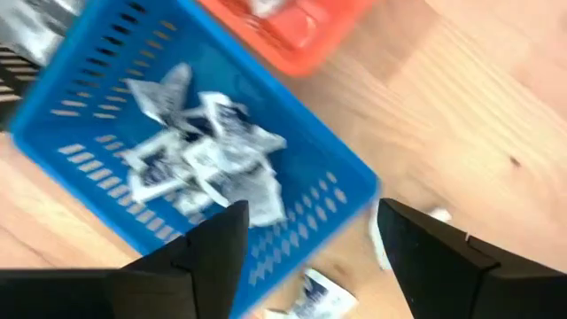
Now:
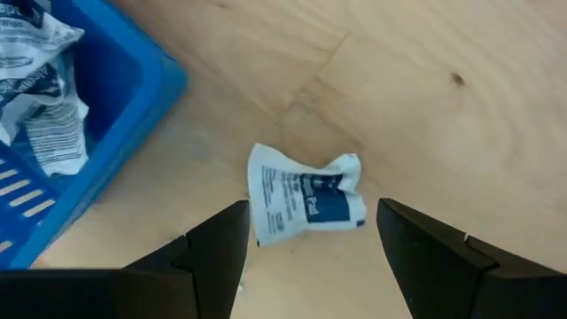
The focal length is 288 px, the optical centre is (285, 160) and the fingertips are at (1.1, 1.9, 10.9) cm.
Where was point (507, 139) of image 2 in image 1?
[550, 200]
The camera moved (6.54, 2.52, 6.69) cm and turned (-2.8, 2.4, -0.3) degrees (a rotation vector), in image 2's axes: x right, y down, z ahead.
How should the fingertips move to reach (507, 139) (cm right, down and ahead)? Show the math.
Match in image 1: (550, 200)
Lens distortion: small
Corrected for the turn = (550, 200) rotated by (2.8, -2.4, 0.3) degrees = (527, 186)
Parallax in y = 186 - 139 = 47 px
Pixels from centre = 186 - 160 = 26 px
Depth = (focal length * move down - pixels from centre * move ahead) / parallax = (288 * 2.52 - 26 * 6.69) / 47 = (725.76 - 173.94) / 47 = 551.82 / 47 = 11.7 cm
Right of the camera: about 9.2 cm
Down from the camera: about -0.9 cm
Offset = (right, down, depth) - fingertips = (9.2, -0.9, 11.7) - (1.1, 1.9, 10.9) = (8.1, -2.8, 0.8) cm
Between the fingers? no
